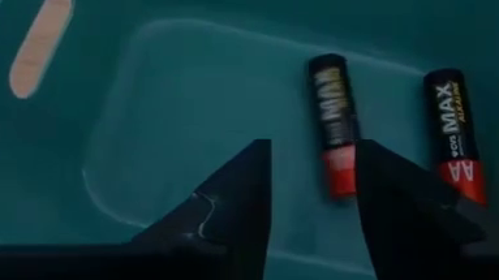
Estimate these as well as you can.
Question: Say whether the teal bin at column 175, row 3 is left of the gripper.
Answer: Yes.

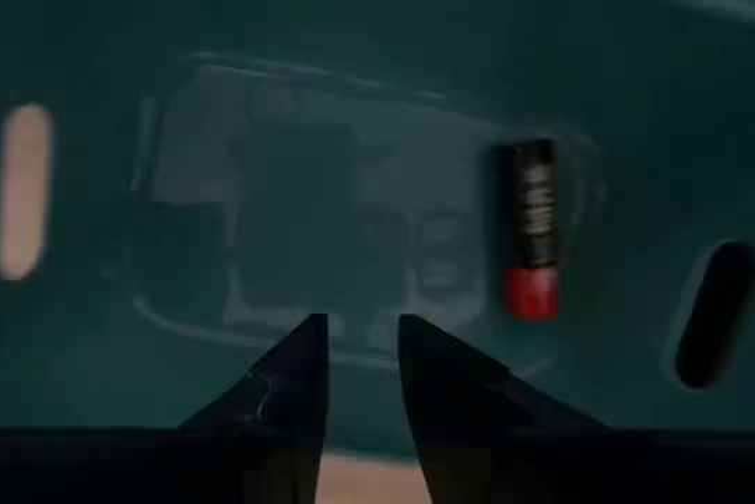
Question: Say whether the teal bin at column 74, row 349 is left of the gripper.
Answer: Yes.

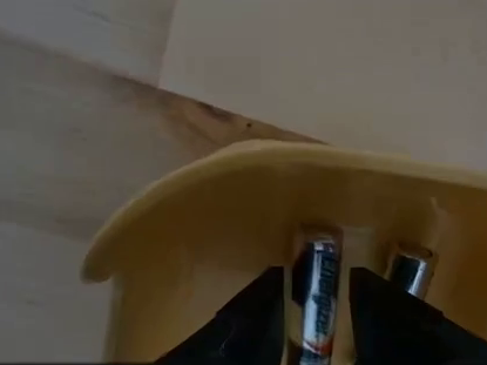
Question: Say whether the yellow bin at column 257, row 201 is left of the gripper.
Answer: Yes.

